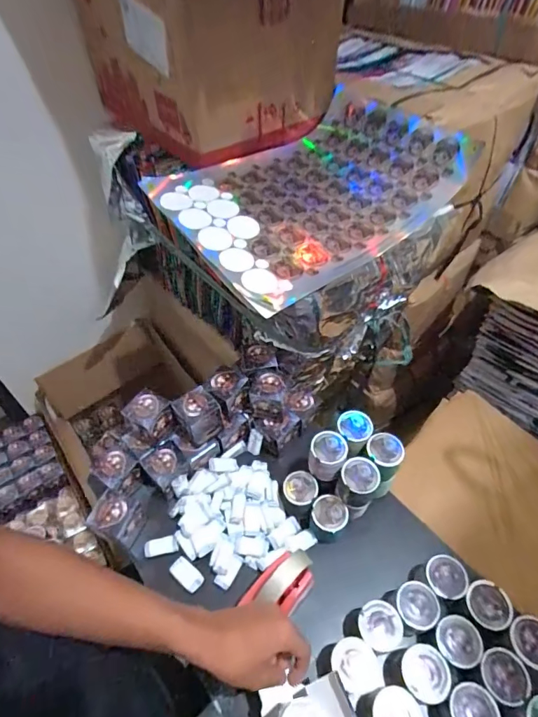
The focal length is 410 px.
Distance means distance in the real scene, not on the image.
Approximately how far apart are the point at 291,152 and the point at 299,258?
286 millimetres

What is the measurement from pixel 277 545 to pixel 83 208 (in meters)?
0.928

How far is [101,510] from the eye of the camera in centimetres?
62.9

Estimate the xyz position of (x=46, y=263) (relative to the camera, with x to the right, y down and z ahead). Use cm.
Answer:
(-57.8, -24.7, 105.7)

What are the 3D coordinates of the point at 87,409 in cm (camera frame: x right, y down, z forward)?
(-65.7, 18.4, 147.0)

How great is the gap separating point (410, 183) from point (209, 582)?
72.6cm

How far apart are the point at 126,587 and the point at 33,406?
1.097 m

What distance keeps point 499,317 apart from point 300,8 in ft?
2.353

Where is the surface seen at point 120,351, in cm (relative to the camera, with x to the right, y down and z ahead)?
(-52.7, -2.4, 144.7)

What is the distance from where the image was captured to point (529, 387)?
936 millimetres

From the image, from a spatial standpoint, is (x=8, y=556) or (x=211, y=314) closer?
(x=8, y=556)

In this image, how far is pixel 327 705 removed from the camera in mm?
464

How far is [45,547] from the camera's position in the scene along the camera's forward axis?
39.2cm

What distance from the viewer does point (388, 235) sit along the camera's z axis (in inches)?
25.04

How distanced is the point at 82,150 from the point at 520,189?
1059 mm

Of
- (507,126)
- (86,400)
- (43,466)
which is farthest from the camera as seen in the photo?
(86,400)

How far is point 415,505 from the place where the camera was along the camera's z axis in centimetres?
80.0

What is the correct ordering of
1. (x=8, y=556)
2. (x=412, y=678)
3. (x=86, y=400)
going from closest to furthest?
(x=8, y=556) < (x=412, y=678) < (x=86, y=400)

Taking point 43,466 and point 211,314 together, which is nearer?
point 211,314

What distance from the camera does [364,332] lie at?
2.616 ft

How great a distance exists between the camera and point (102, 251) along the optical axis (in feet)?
3.585

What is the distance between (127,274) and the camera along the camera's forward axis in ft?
3.384

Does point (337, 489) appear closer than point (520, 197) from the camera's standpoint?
Yes
